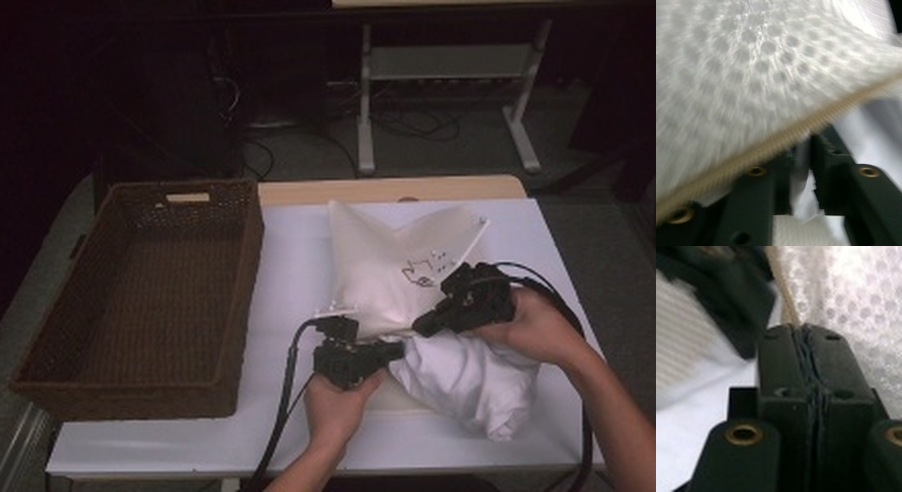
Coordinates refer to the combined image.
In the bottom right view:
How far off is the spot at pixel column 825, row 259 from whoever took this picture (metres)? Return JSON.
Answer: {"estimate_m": 0.161}
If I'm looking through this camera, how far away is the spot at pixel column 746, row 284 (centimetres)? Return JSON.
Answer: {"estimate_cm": 15.0}
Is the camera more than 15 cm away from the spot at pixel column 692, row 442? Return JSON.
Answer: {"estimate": true}
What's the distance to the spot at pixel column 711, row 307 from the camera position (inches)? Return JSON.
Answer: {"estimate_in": 6.1}
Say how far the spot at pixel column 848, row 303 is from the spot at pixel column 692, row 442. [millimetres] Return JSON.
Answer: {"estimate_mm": 100}
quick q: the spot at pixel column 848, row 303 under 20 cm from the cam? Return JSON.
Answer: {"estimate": true}
